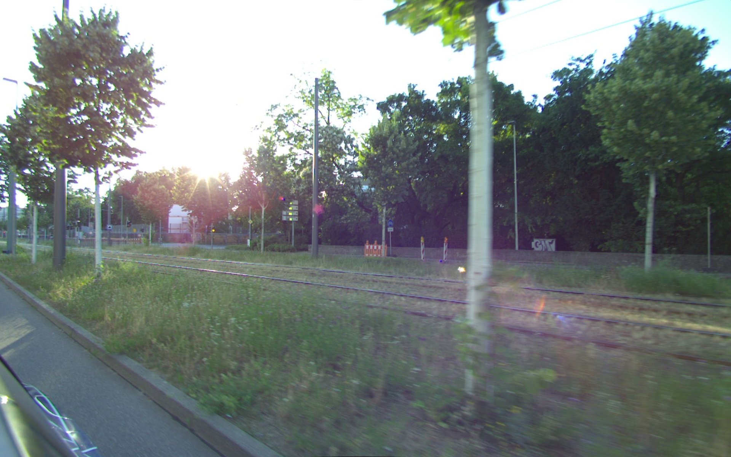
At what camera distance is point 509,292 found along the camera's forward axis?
8742 millimetres

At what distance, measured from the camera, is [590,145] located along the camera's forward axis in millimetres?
21124

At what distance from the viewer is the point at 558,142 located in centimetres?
2316

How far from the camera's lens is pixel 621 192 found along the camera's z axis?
2089cm

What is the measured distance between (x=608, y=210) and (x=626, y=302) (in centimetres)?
1648

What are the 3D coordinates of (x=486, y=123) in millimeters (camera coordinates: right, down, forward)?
(888, -712, 2675)

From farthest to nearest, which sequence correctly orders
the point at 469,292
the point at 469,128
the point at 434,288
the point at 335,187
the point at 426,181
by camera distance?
the point at 335,187 > the point at 426,181 > the point at 434,288 > the point at 469,292 > the point at 469,128

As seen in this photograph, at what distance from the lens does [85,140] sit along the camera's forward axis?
8.85m

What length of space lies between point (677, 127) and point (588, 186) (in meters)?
10.9

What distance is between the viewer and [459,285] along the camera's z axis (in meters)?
10.1

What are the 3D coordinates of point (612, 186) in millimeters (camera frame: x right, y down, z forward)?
(14361, -2263, 21615)

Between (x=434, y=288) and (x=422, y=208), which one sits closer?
(x=434, y=288)

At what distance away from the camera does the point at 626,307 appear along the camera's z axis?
674 cm

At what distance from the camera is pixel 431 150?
1115 inches

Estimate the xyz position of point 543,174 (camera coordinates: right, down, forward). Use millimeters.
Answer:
(12239, -3432, 25393)

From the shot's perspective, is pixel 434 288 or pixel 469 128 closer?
pixel 469 128

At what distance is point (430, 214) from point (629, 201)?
16670 mm

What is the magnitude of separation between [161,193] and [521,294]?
124 feet

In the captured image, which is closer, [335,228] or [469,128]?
[469,128]

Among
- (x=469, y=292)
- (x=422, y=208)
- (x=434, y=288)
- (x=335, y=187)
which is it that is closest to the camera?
(x=469, y=292)

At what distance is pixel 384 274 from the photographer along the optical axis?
43.3 ft

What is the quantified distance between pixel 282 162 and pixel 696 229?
2319cm

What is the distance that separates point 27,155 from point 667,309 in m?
20.9
